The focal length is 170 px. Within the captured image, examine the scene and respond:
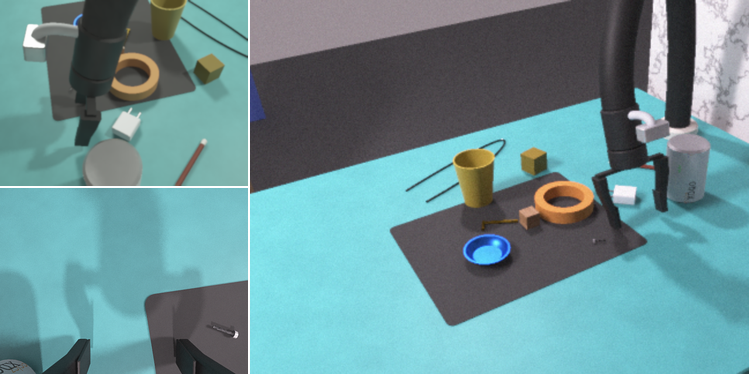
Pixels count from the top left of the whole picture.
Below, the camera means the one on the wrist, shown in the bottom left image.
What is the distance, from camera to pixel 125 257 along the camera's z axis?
19.2 cm

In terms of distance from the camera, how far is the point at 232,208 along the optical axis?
19.4cm

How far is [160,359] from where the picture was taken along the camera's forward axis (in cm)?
16.7

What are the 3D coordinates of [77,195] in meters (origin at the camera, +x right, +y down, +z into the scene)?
(-0.058, -0.107, 0.213)

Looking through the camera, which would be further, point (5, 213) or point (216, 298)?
point (5, 213)

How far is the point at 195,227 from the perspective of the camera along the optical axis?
193 mm

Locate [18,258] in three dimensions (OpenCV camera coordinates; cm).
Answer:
(-12.5, -2.6, 20.2)

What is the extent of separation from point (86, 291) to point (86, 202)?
0.362 feet

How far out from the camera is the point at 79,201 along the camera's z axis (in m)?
0.21

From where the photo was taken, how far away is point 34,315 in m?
0.19

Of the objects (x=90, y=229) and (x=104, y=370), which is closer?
(x=104, y=370)

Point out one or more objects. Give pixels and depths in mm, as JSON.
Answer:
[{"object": "bolt", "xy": [232, 333], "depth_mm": 163}]

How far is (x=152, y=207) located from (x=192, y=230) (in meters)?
0.05

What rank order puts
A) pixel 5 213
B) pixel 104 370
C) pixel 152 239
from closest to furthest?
1. pixel 104 370
2. pixel 152 239
3. pixel 5 213

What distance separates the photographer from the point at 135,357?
17.1 centimetres

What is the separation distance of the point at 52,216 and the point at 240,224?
21.9cm

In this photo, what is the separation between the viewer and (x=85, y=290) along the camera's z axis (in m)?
0.19

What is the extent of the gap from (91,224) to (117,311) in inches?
4.21
